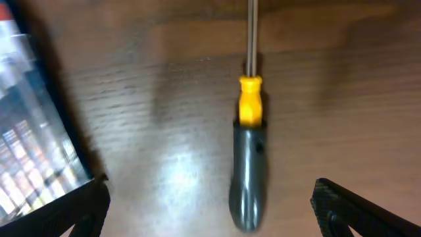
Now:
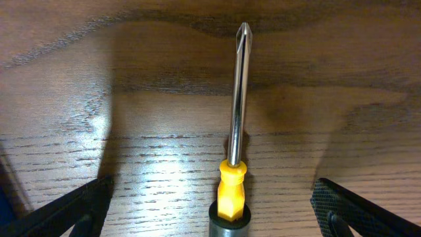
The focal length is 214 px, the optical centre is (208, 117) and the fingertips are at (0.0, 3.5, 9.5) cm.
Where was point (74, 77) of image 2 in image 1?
[122, 14]
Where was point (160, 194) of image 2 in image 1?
[191, 116]
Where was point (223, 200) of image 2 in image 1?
[244, 107]
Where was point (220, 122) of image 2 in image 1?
[238, 44]
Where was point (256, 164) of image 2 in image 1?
[270, 82]
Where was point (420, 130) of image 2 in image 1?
[413, 41]
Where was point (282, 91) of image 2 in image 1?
[288, 13]
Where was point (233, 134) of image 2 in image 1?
[249, 49]
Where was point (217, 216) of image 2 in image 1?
[240, 124]
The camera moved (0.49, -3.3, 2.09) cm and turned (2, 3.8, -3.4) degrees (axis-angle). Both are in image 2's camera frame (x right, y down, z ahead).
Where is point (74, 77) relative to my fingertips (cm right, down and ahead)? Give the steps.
Same point in image 1: (122, 14)
Lens distortion: small
Without the rotation = (122, 14) rotated by (-2, -3.8, 3.4) degrees = (113, 15)
Shift in y = 15 - 77 = -62 px
Pixels from centre = 15 - 117 = -102 px
Depth = (focal length × move down - pixels from centre × move ahead) / shift = (214 × (-3.3) - (-102) × 2.09) / (-62) = (-706.2 - (-213.18)) / (-62) = -493.02 / (-62) = 8.0 cm
Right of the camera = (x - centre x) × depth / focal length = (74 - 208) × 8.0 / 214 = -5.0 cm
Down from the camera = (y - centre y) × depth / focal length = (77 - 117) × 8.0 / 214 = -1.5 cm
From the fingertips = (right, down, depth) - fingertips = (-5.0, -1.5, 8.0) - (0.0, 3.5, 9.5) = (-5.0, -5.0, -1.5) cm
Is that point where the fingertips would close? no
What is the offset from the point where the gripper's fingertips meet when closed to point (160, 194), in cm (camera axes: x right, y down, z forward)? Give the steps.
Same point in image 1: (191, 116)
Lens distortion: small
Without the rotation = (191, 116) rotated by (-2, -3.8, 3.4) degrees = (176, 122)
Shift in y = 122 - 194 = -72 px
Pixels from centre = 122 - 117 = 5 px
Depth = (focal length × move down - pixels from centre × move ahead) / shift = (214 × (-3.3) - 5 × 2.09) / (-72) = (-706.2 - 10.45) / (-72) = -716.65 / (-72) = 10.0 cm
Right of the camera = (x - centre x) × depth / focal length = (160 - 208) × 10.0 / 214 = -2.2 cm
Down from the camera = (y - centre y) × depth / focal length = (194 - 117) × 10.0 / 214 = 3.6 cm
From the fingertips = (right, down, depth) - fingertips = (-2.2, 3.6, 10.0) - (0.0, 3.5, 9.5) = (-2.2, 0.1, 0.5) cm
Is that point where the fingertips would close? maybe
